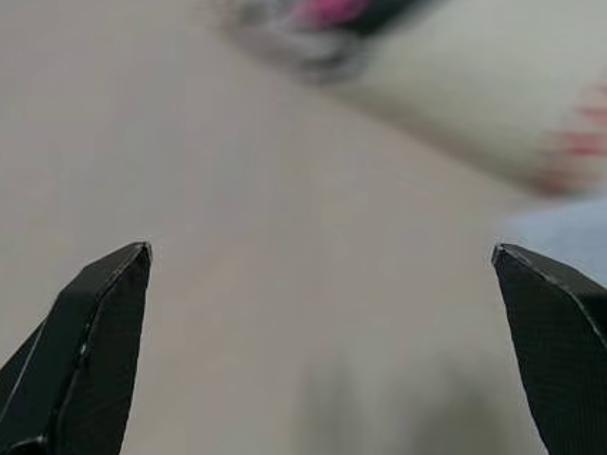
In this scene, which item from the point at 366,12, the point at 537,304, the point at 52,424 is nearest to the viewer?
the point at 52,424

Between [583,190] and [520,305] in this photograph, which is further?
[583,190]

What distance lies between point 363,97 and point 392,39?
2.20 inches

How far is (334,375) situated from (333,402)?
0.054 feet

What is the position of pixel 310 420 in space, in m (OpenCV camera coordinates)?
(0.004, 0.116, 0.359)

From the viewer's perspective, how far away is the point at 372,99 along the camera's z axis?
1.441 feet

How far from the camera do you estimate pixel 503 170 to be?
0.387 metres

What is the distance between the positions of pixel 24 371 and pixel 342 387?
1.014 feet

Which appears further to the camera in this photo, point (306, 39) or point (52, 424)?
point (306, 39)

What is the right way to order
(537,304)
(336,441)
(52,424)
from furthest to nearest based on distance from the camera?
(336,441) > (537,304) > (52,424)

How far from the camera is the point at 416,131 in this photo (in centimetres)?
43.1

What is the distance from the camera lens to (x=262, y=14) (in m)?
0.467

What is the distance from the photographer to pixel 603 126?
341 millimetres

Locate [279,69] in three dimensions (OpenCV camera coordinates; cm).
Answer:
(-2.3, -14.9, 53.4)

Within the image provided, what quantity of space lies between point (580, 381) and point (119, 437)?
0.222 feet

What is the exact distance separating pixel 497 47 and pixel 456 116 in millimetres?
51

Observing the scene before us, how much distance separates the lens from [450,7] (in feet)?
1.253

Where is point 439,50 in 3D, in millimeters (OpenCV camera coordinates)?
(91, -119, 386)

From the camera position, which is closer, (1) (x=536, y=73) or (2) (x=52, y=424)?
(2) (x=52, y=424)

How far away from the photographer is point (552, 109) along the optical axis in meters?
0.353

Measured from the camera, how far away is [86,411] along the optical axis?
0.075m

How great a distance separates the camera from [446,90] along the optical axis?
39.0 centimetres

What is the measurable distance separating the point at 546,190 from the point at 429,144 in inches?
3.75
